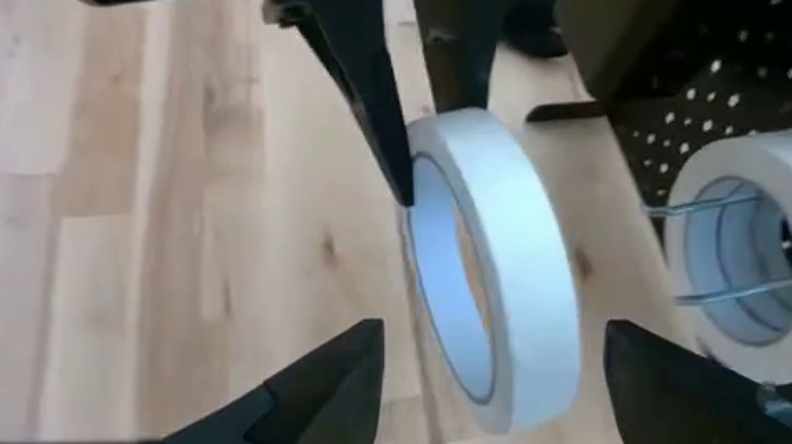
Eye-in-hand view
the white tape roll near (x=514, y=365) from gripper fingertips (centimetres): 2.3
